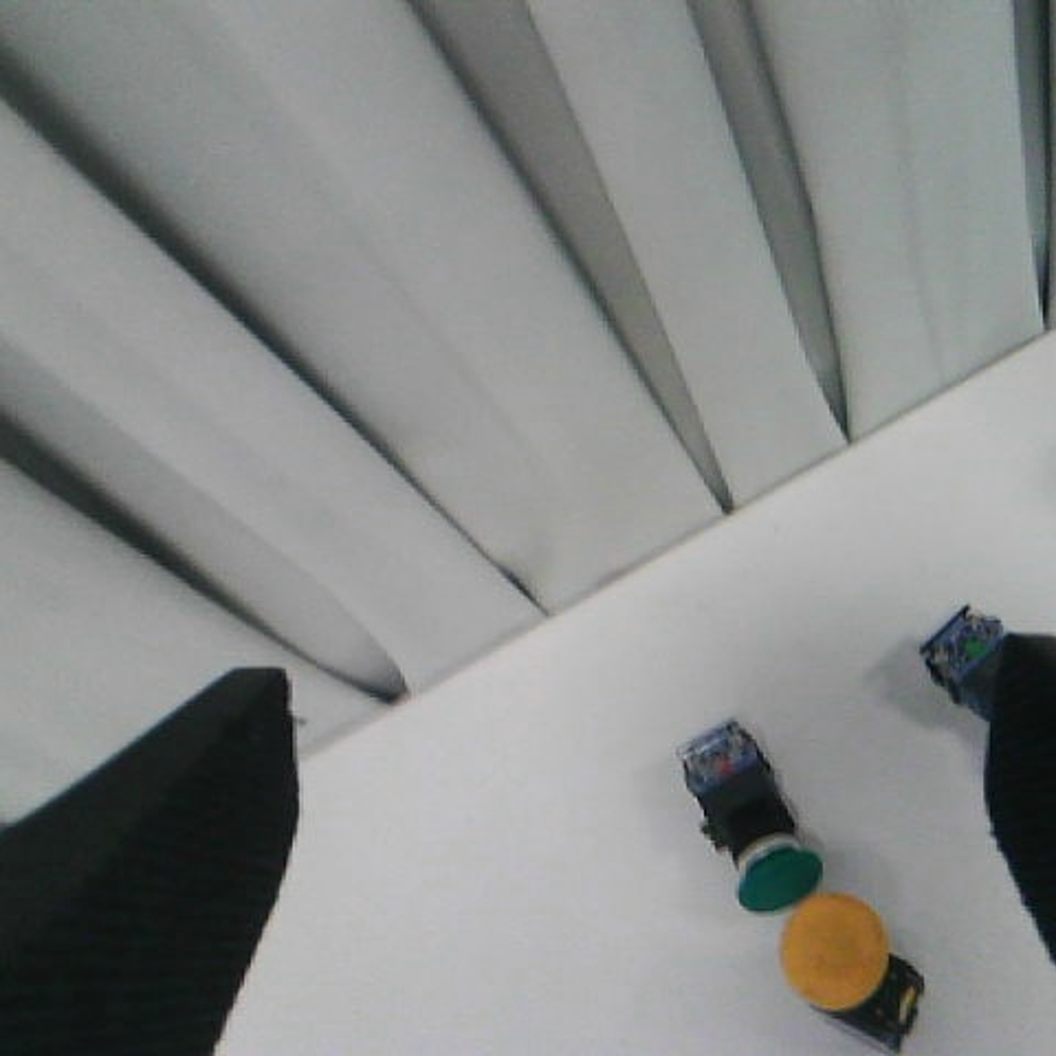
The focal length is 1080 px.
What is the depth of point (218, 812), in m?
0.087
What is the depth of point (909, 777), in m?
0.485
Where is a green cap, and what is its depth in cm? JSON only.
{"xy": [784, 878], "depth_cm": 45.2}
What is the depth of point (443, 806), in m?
0.559
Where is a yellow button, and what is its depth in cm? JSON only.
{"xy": [832, 940], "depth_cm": 38.2}
